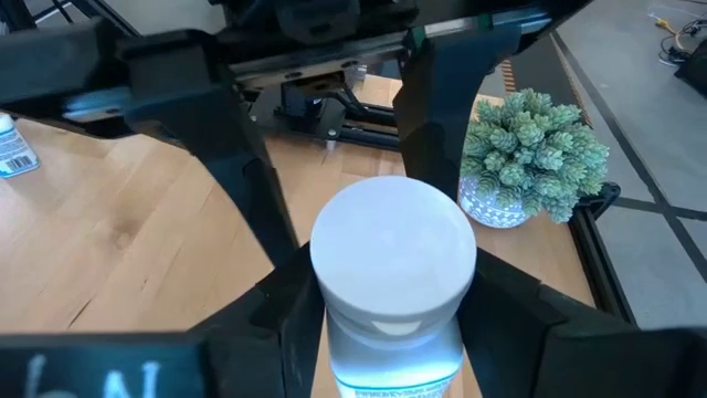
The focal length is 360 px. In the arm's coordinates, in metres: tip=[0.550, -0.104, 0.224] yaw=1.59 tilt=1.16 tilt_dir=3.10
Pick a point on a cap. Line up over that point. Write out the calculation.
Cap: pixel (392, 249)
Going straight down, the gripper lands at: (386, 260)
Error right in the picture ≈ -0.004 m
Error up in the picture ≈ -0.014 m, after correcting for the viewing angle (in raw pixels, the point is above the landing spot)
Picture right, in the arm's axes = (cos(yaw), sin(yaw)) = (cos(1.59), sin(1.59)) = (-0.019, 1.000)
Picture up, in the arm's axes = (-sin(yaw), cos(yaw)) = (-1.000, -0.019)
Move = error right × picture right + error up × picture up = -0.004 × (-0.019, 1.000) + (-0.014) × (-1.000, -0.019) = (0.014, -0.004) m
Goal = tip + move = (0.550, -0.104) + (0.014, -0.004) = (0.564, -0.108) m
Length of the move = √(0.014² + (-0.004)²) = 0.015 m
Lined up before the move (within 0.02 m)? 0.015 < 0.02, so yes
